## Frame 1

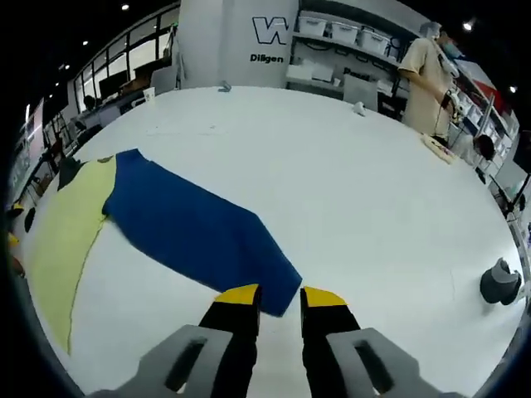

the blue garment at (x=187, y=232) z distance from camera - 186 mm
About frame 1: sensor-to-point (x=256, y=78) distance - 2025 mm
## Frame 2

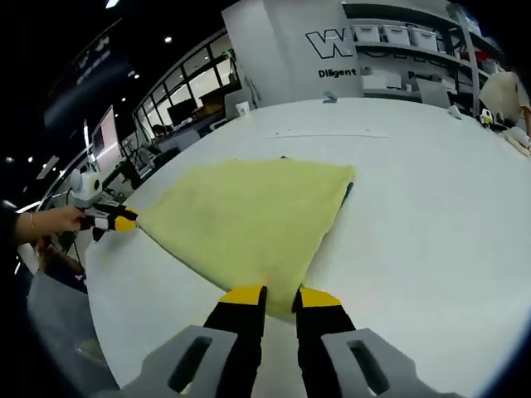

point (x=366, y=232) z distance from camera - 155 mm
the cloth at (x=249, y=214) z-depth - 199 mm
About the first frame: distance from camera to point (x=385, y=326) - 128 mm
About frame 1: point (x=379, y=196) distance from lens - 261 mm
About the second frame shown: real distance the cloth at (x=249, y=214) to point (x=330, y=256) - 101 mm
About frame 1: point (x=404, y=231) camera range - 216 mm
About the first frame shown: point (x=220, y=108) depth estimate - 488 mm
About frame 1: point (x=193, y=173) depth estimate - 262 mm
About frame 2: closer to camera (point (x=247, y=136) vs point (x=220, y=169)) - point (x=220, y=169)
